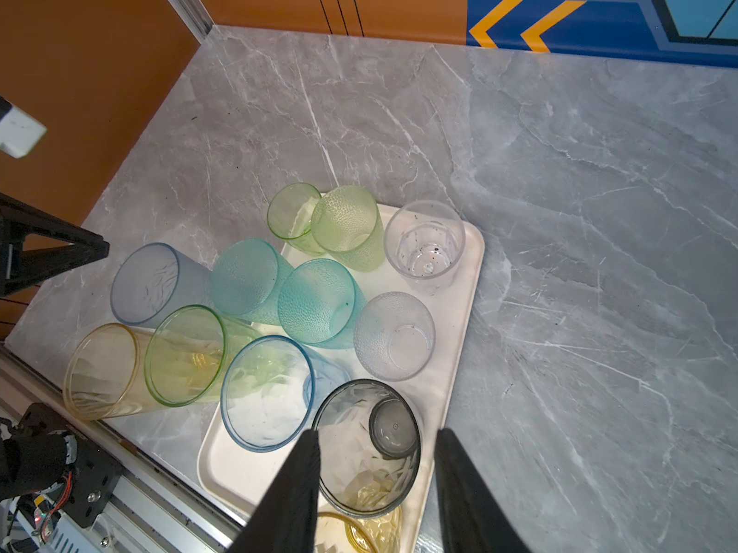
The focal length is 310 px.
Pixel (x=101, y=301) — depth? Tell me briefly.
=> Relative to the camera, pixel (x=101, y=301) sits at a depth of 52.8 centimeters.
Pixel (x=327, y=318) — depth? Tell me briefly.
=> Relative to the camera, pixel (x=327, y=318) sits at a depth of 28.8 centimeters.
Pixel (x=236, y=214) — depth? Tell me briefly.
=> Relative to the camera, pixel (x=236, y=214) sits at a depth of 51.1 centimeters.
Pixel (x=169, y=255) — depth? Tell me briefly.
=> Relative to the camera, pixel (x=169, y=255) sits at a depth of 33.1 centimeters.
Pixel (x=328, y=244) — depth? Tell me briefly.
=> Relative to the camera, pixel (x=328, y=244) sits at a depth of 33.2 centimeters.
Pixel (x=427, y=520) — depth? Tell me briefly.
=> Relative to the camera, pixel (x=427, y=520) sits at a depth of 32.1 centimeters.
